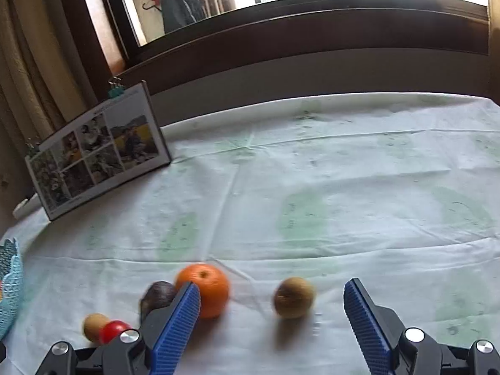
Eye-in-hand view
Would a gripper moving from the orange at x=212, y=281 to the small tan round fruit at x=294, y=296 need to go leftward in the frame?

no

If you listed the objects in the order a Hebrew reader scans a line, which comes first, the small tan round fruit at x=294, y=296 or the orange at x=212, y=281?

the small tan round fruit

